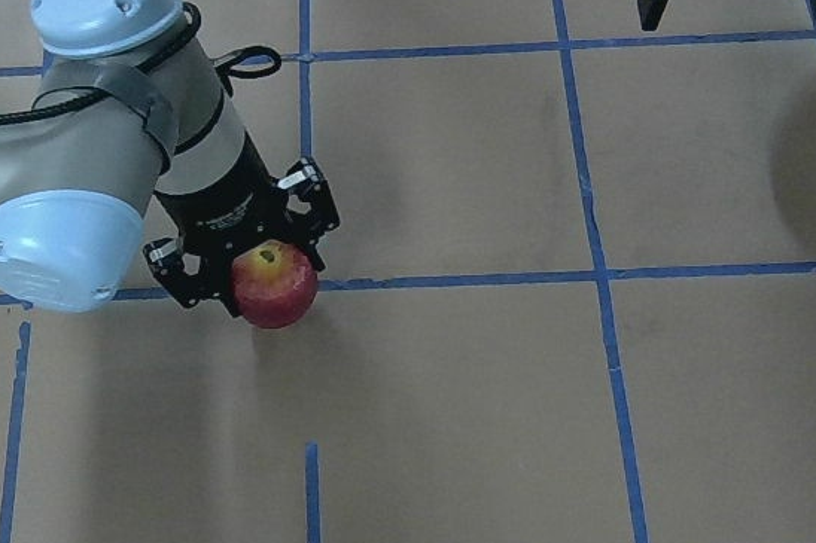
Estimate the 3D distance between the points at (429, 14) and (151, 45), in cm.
50.3
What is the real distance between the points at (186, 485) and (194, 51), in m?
0.369
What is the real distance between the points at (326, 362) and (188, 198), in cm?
24.1
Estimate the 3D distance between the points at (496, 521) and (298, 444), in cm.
16.4
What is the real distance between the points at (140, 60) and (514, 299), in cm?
43.1
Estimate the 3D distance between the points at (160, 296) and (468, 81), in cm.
34.8
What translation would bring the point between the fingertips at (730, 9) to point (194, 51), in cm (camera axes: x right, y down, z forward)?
-29.4, 1.7, 2.2
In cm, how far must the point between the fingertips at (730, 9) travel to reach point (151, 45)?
31.5
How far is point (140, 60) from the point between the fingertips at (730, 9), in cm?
32.1
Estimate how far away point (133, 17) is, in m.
0.544
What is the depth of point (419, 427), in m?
0.830
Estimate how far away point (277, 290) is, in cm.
79.3
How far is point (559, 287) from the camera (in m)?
0.870
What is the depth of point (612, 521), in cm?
79.0
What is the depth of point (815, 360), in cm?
83.2
